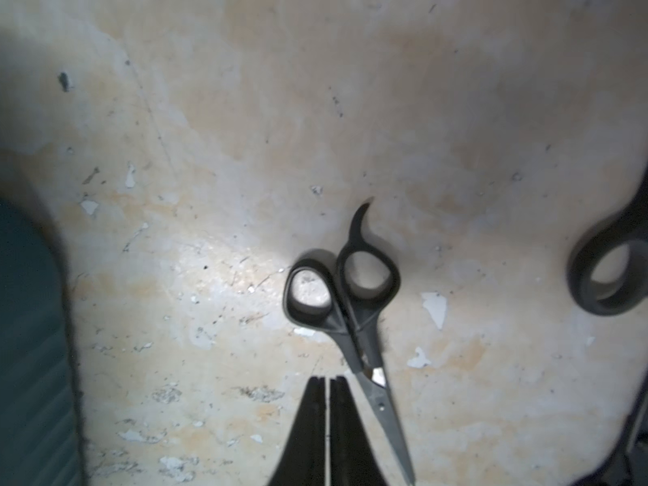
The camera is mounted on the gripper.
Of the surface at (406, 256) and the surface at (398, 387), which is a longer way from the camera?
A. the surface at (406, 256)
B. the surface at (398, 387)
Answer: B. the surface at (398, 387)
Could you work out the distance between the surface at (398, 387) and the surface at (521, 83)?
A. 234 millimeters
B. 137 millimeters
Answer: B. 137 millimeters
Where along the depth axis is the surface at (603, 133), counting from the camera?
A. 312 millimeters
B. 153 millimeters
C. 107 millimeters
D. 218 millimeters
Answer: C. 107 millimeters
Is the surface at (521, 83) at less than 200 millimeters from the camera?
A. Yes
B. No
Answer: A. Yes
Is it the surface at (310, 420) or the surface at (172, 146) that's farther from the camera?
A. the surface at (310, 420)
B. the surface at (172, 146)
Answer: B. the surface at (172, 146)
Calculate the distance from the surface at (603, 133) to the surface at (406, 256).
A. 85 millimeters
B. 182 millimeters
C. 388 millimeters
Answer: A. 85 millimeters
